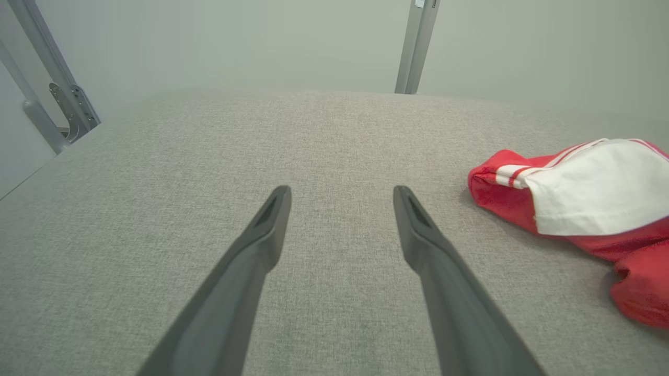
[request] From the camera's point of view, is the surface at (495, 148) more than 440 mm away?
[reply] no
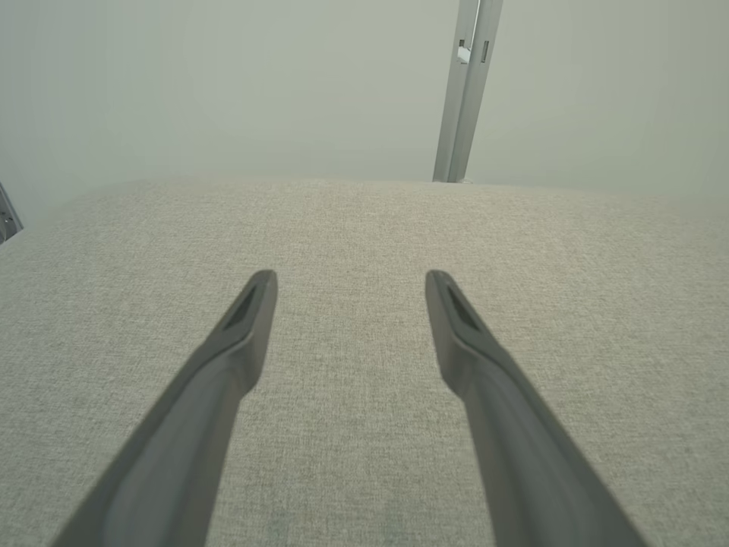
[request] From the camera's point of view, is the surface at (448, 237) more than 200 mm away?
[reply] yes
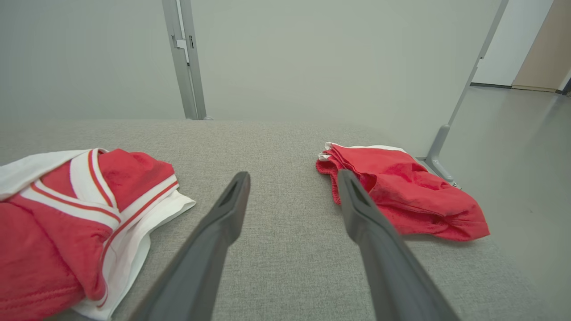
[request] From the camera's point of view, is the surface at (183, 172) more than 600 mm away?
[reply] no
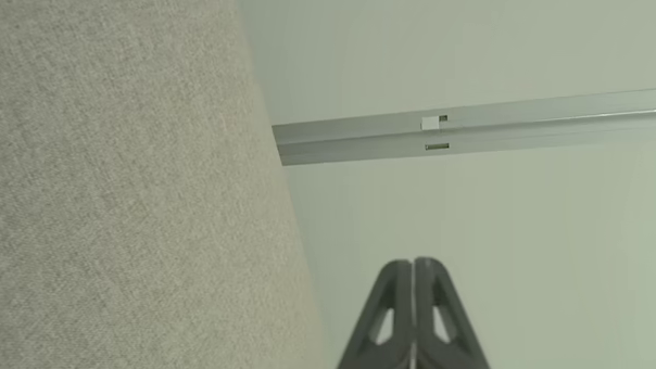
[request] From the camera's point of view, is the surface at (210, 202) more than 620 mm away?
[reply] no
